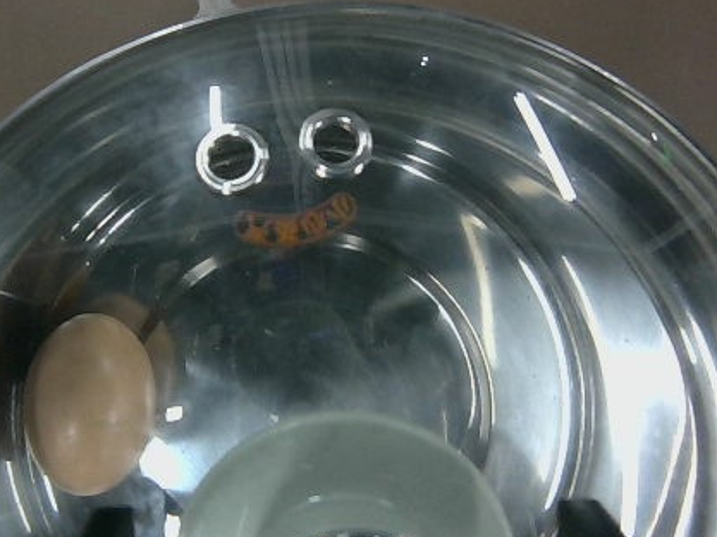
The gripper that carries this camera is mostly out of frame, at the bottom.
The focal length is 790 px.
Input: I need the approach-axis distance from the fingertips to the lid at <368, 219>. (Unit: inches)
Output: 4.5 inches
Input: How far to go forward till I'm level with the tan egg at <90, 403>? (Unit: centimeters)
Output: 9.1 centimeters
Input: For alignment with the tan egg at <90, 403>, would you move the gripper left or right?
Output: left
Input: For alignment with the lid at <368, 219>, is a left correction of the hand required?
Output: no
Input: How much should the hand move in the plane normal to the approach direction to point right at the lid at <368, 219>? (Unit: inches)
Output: right by 0.7 inches, up by 2.2 inches
